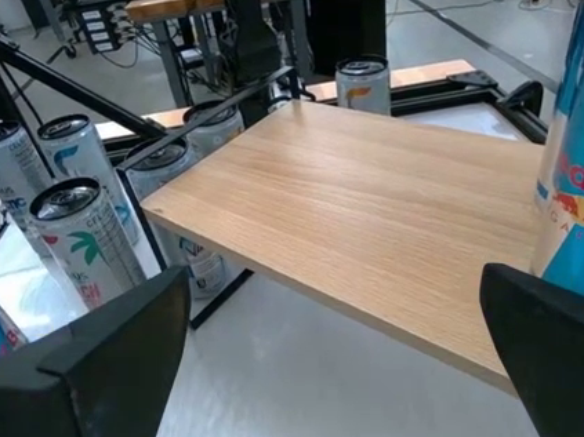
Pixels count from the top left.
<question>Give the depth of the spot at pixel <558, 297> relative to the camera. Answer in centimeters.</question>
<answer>8.5</answer>
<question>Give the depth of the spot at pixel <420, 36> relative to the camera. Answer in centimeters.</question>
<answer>353.7</answer>
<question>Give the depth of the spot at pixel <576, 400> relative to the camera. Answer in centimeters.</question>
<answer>7.6</answer>
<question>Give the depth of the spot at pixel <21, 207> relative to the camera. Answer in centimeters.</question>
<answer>49.9</answer>
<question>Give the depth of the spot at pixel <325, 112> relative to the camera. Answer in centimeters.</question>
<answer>41.5</answer>
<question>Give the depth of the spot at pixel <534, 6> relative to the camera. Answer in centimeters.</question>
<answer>372.9</answer>
